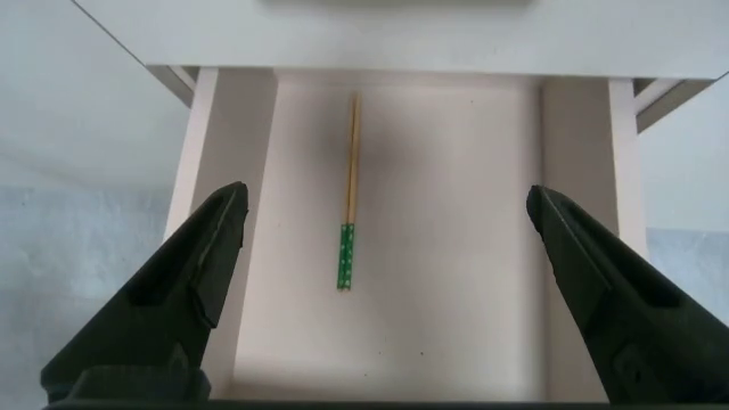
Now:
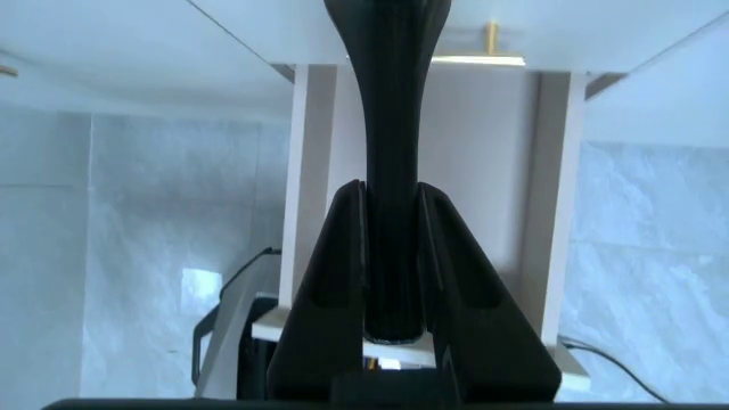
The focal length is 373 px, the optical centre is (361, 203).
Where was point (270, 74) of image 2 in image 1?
[156, 90]
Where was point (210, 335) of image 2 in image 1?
out of view
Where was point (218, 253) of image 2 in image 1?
hidden
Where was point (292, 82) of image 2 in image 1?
[196, 112]
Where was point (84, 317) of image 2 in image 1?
out of view
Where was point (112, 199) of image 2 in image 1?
out of view
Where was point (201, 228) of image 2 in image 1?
hidden
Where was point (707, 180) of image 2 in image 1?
out of view
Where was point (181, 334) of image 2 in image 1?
out of view
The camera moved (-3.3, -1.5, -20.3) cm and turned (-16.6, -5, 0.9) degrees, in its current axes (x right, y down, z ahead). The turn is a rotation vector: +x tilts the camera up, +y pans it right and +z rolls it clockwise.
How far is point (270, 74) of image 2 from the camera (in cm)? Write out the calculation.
Same point in image 1: (156, 90)
Lens distortion: small
With the camera's turn undone = (156, 90) rotated by (16.6, 5, -0.9) degrees = (169, -31)
Disparity in y = -31 - 74 = -105 px
Pixels from centre = -31 - 203 = -234 px
Depth = (focal length · move down - pixels from centre · move ahead) / disparity = (373 · (-1.5) - (-234) · (-20.3)) / (-105) = (-559.5 - 4750.2) / (-105) = -5309.7 / (-105) = 50.6 cm
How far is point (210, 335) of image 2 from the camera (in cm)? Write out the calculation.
Same point in image 1: out of view, so can't triangulate
Depth ≈ 87.7 cm
